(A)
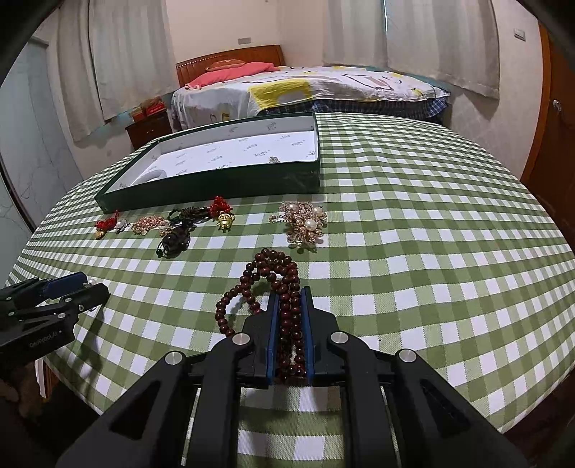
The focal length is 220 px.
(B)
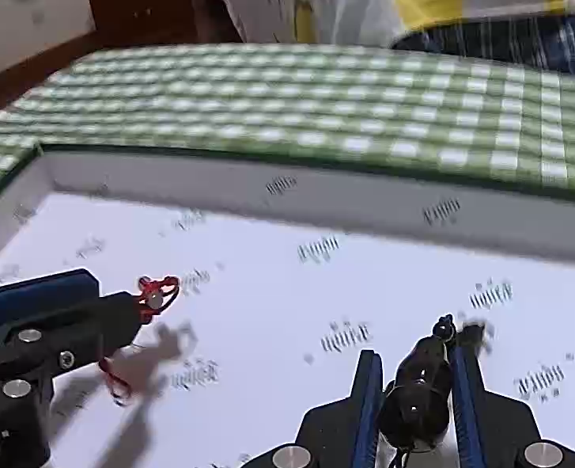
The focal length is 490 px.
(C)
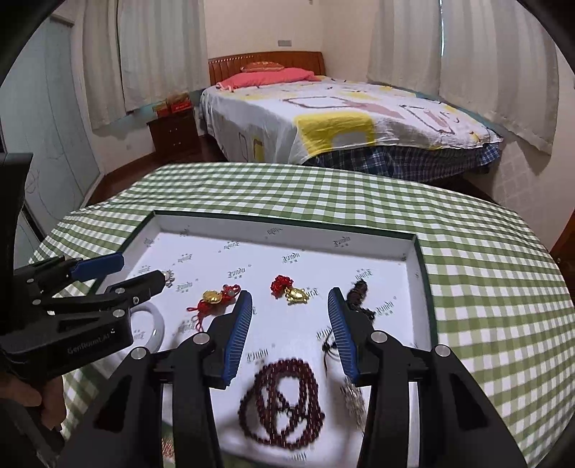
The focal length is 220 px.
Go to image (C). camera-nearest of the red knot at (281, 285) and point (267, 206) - The red knot at (281, 285)
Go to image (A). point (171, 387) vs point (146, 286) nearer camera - Point (171, 387)
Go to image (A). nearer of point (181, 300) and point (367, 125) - Point (181, 300)
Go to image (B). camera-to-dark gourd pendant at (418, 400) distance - 0.103 m
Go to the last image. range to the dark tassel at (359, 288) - 0.191 m
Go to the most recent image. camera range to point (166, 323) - 0.179 m
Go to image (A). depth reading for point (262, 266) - 0.130 m
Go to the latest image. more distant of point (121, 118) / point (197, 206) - Point (121, 118)
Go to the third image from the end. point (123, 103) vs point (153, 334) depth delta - 1.333 m
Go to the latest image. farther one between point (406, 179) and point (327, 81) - Point (327, 81)
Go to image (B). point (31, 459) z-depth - 0.087 m
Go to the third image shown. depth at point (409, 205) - 0.325 m
